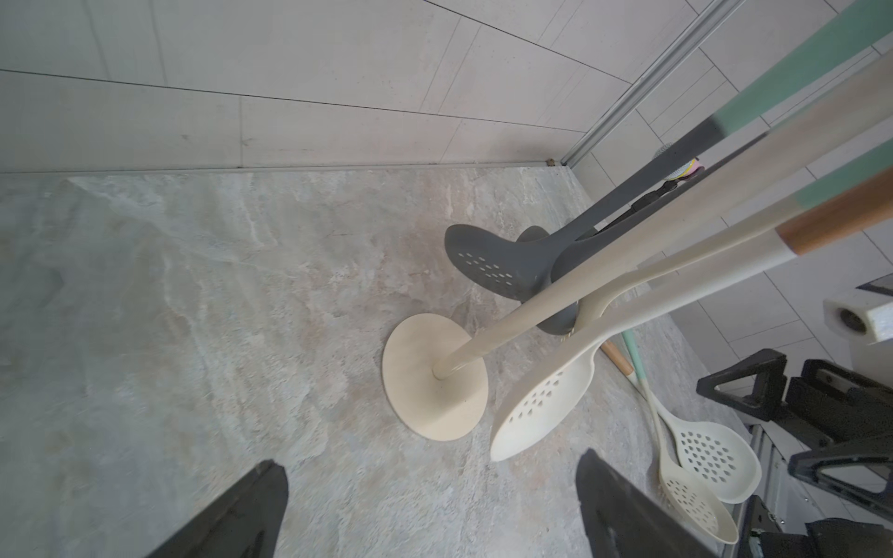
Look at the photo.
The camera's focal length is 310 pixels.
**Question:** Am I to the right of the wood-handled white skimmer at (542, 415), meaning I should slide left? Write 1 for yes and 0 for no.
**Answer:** 0

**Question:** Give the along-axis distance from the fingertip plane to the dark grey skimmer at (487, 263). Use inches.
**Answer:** 6.4 in

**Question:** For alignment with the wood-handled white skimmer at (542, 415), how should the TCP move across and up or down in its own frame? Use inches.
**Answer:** Right 3.6 in, down 4.6 in

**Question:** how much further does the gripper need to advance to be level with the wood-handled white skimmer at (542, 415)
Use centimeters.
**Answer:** 12.8 cm

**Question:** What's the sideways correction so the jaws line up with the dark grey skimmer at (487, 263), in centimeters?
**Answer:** Right 4.1 cm

